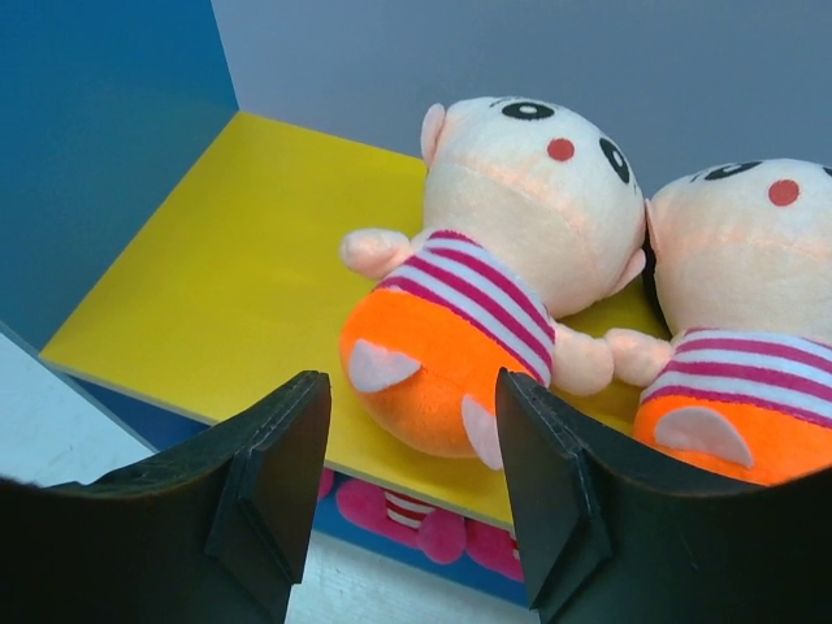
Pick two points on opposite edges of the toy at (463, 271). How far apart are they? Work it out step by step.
Physical span ≈ 11.3 cm
Edge pixels: (345, 238), (588, 306)
Span in pixels = √((588 − 345)² + (306 − 238)²) = 252 px
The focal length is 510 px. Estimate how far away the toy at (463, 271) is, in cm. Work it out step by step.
Depth = focal length × physical span ÷ span in pixels = 510 × 11.3 ÷ 252 = 22.9 cm
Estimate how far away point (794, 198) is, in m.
0.194
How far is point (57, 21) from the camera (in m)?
0.208
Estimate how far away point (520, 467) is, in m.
0.113
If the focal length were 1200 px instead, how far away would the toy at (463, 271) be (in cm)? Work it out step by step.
Depth = focal length × physical span ÷ span in pixels = 1200 × 11.3 ÷ 252 = 53.8 cm
